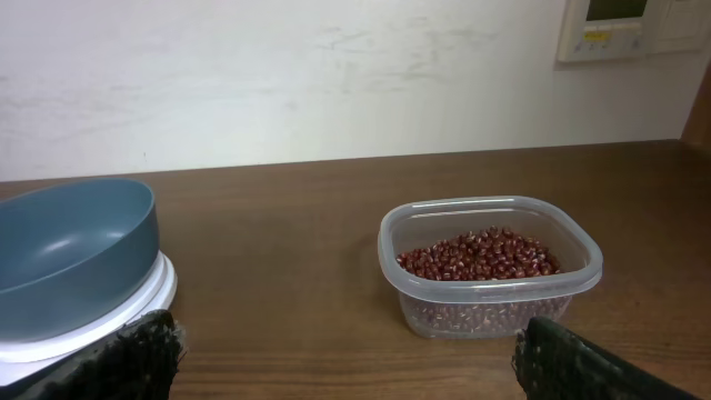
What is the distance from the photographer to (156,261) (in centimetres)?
33.1

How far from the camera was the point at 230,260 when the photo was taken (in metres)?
0.399

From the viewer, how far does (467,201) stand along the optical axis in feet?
1.096

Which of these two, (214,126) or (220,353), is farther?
(214,126)

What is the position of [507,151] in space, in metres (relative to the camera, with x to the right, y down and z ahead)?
(0.265, -0.082, 0.617)

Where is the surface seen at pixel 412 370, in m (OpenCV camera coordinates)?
(0.045, 0.128, 0.270)

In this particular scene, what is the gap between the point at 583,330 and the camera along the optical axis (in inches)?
11.43

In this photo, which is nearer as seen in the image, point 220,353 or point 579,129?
point 220,353

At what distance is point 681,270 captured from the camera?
1.125ft

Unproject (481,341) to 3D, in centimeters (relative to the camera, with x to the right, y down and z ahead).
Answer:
(10.4, 11.4, 28.8)

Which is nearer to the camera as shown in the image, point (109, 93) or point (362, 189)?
point (362, 189)

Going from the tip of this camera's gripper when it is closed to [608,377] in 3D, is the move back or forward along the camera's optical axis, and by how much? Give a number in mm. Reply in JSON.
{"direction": "back", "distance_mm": 30}

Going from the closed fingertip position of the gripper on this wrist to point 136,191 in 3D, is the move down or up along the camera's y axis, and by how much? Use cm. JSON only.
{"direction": "up", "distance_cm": 4.2}

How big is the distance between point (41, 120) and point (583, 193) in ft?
2.724

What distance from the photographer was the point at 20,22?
0.512 m

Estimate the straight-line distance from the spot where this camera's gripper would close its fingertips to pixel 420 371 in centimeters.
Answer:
20.4

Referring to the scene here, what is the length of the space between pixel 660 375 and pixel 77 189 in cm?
52.0

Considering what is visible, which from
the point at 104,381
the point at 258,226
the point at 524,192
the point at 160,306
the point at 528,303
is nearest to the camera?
the point at 104,381

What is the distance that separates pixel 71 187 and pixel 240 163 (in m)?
0.291

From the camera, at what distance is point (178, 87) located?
561 millimetres

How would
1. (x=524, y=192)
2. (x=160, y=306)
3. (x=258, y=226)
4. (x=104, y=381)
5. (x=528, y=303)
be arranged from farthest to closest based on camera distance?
(x=524, y=192) > (x=258, y=226) > (x=160, y=306) > (x=528, y=303) > (x=104, y=381)

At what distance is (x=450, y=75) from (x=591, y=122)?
0.265 m

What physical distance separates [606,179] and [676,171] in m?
0.108

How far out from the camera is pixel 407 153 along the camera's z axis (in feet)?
2.053

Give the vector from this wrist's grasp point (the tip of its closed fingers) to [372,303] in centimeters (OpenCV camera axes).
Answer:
(1.9, 6.1, 23.7)

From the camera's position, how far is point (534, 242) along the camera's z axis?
0.315m

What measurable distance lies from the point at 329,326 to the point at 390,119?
382 mm
